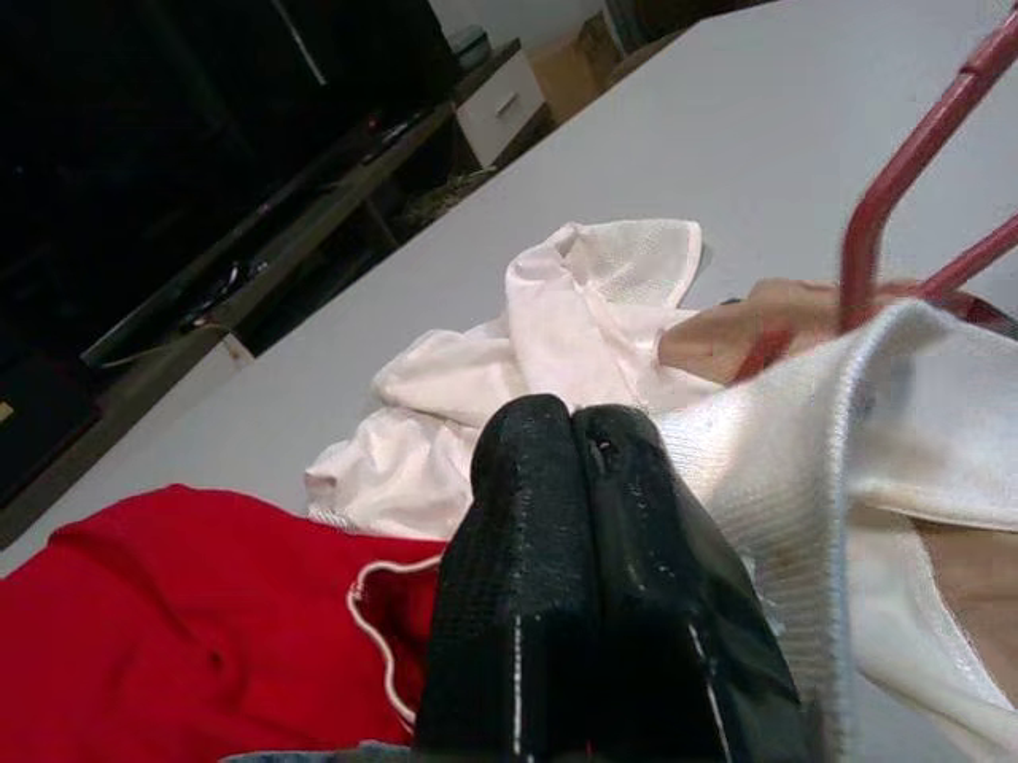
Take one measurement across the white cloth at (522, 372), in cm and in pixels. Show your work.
Physical span ≈ 26.7 cm
Endpoints: (307, 490), (691, 280)
Apparent span = √((691 − 307)² + (490 − 280)²) = 438 px
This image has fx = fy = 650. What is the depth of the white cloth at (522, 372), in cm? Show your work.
Distance = focal length × physical span ÷ apparent span = 650 × 26.7 ÷ 438 = 39.6 cm
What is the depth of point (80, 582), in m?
0.427
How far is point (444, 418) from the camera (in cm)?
39.6
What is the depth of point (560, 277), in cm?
43.4
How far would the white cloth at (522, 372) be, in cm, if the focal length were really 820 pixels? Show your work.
Distance = focal length × physical span ÷ apparent span = 820 × 26.7 ÷ 438 = 50.0 cm
